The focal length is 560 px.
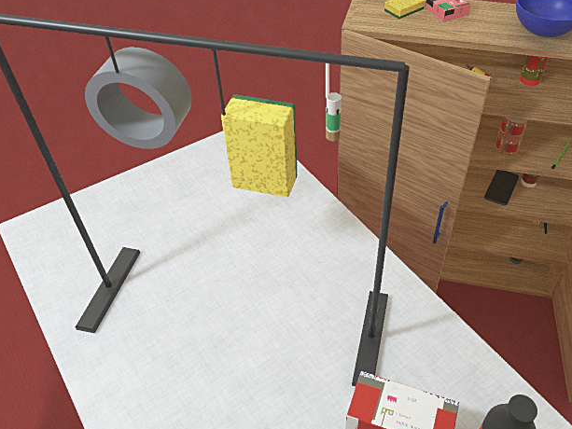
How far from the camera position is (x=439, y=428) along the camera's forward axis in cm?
66.3

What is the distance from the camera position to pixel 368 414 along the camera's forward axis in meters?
0.680

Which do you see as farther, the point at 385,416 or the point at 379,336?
the point at 379,336

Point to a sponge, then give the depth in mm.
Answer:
[261, 145], 602 mm

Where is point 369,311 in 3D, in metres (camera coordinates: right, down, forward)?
(0.128, 0.149, 0.857)

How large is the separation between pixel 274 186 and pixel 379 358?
0.334m

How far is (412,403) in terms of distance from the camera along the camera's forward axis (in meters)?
0.686

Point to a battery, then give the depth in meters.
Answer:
[333, 117], 0.544 meters

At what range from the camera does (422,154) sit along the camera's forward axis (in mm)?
1411

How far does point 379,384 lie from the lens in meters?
0.705

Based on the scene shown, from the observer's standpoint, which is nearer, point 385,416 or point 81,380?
point 385,416

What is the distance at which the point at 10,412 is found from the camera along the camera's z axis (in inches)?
66.54

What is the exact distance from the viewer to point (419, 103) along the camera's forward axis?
4.311ft

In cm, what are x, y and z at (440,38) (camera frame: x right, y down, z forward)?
(36.3, -41.3, 128.4)

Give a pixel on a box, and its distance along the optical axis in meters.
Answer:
(397, 413), 0.678 meters

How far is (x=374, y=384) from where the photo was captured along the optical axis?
27.78 inches

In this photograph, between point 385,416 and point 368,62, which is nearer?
point 368,62

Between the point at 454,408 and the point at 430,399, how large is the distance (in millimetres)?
31

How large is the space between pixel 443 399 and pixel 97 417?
1.519 feet

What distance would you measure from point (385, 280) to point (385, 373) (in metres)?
0.165
